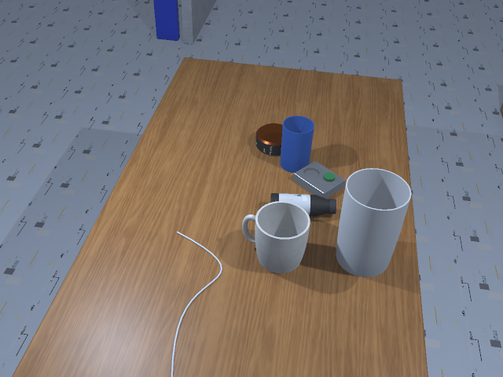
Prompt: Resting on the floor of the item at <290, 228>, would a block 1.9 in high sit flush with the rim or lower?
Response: yes

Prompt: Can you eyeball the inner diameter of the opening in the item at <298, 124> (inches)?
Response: 2.4 in

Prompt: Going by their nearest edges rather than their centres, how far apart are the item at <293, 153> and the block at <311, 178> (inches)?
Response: 0.2 in

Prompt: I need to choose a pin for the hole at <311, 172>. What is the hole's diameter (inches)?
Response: 1.3 in

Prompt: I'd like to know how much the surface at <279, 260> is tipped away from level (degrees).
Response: 85°

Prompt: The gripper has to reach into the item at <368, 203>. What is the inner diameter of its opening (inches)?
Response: 4.0 in

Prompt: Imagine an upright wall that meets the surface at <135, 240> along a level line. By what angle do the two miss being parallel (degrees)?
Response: 90°

